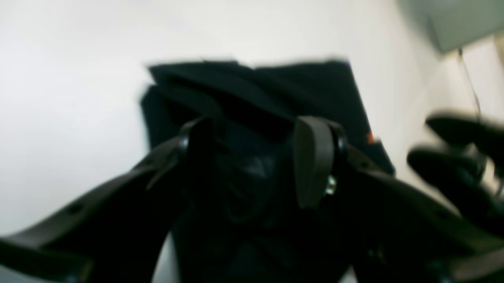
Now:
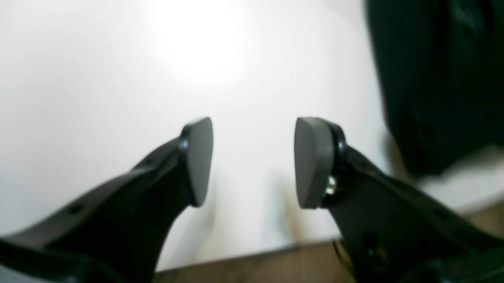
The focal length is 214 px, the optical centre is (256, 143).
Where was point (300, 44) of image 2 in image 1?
hidden
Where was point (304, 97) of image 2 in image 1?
out of view
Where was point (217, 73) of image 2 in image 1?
out of view
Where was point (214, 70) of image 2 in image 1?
out of view
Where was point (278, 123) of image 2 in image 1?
out of view
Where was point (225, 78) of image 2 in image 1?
out of view
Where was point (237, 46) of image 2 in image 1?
out of view
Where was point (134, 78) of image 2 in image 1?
out of view
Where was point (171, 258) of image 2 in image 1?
out of view
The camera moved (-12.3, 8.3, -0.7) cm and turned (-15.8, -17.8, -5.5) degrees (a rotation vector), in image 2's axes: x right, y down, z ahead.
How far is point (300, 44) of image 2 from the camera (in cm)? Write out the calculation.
In image 1: hidden, so can't triangulate
Depth by eye ≈ 17.8 cm
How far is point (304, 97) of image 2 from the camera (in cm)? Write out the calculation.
In image 1: out of view, so can't triangulate
Depth by eye ≈ 18.4 cm
